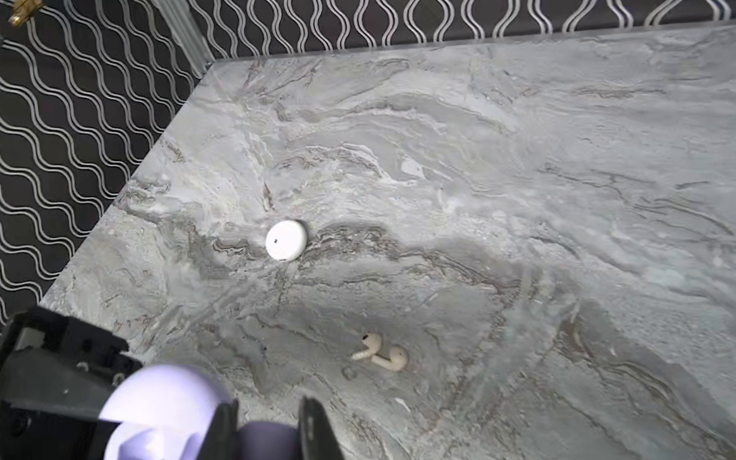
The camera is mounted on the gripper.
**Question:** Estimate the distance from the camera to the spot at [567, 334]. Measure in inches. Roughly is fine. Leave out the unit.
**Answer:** 15

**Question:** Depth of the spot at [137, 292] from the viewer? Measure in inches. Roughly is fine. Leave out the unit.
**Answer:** 19

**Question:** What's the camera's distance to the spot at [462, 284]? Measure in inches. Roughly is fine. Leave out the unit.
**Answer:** 16

